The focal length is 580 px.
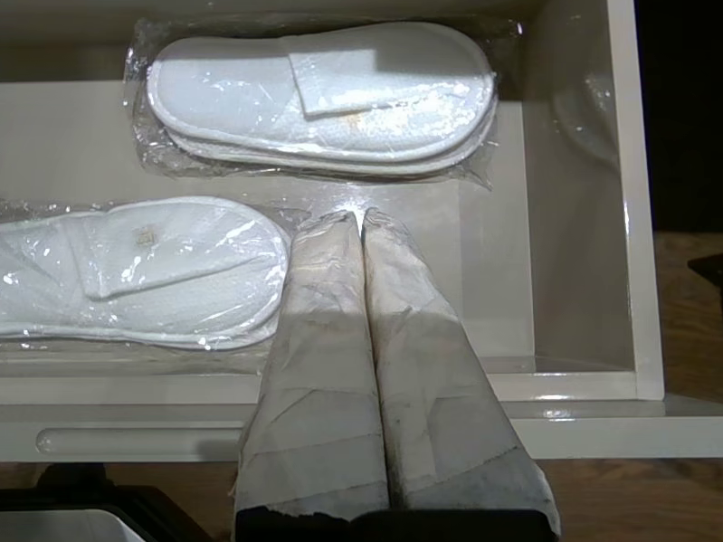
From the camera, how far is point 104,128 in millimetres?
455

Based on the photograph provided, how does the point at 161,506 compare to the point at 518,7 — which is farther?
the point at 161,506

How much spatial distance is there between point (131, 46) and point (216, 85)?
73 mm

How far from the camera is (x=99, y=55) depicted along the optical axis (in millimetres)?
461

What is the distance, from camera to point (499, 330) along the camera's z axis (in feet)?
1.483

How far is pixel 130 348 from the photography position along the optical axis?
1.321ft

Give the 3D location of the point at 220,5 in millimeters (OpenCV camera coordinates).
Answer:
(-104, -196, 417)

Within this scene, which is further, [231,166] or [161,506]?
[161,506]

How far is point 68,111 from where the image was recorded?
1.491 feet

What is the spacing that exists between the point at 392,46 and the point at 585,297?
222mm

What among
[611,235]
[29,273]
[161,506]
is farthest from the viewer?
[161,506]

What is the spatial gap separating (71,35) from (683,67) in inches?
33.94

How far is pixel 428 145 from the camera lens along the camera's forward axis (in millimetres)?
427

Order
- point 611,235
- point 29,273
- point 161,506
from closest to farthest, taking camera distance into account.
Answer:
point 611,235 < point 29,273 < point 161,506

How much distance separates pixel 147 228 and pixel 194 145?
0.246 ft

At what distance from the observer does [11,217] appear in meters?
0.436

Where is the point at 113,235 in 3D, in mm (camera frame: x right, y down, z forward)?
(-184, -26, 416)

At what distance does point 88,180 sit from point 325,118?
0.198 meters

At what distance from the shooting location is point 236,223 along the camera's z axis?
420mm

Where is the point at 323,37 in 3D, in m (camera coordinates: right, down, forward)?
(-0.029, -0.177, 0.437)

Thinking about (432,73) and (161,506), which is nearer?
(432,73)

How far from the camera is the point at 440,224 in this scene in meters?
0.457

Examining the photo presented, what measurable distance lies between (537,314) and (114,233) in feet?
1.052
